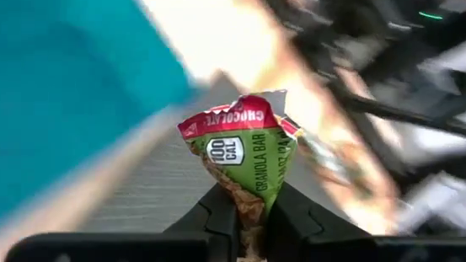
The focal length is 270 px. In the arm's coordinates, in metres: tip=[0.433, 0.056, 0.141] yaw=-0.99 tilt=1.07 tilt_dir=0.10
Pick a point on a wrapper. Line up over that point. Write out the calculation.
Wrapper: at (241, 137)
Going straight down, the gripper lands at: (115, 235)
Offset right in the picture ≈ -0.030 m (measured in the arm's xy plane; from this camera angle, the point appears right of the landing spot)
Offset up in the picture ≈ -0.003 m
Picture right, in the arm's axes = (cos(yaw), sin(yaw)) = (cos(-0.99), sin(-0.99)) = (0.549, -0.836)
Picture up, in the arm's axes = (-sin(yaw), cos(yaw)) = (0.836, 0.549)
Move = offset right × picture right + offset up × picture up = -0.030 × (0.549, -0.836) + (-0.003) × (0.836, 0.549) = (-0.019, 0.023) m
New position = tip + move = (0.433, 0.056) + (-0.019, 0.023) = (0.414, 0.079) m
Distance to move = √((-0.019)² + 0.023²) = 0.030 m
Lined up to begin with (within 0.02 m)? 0.030 ≥ 0.02, so no
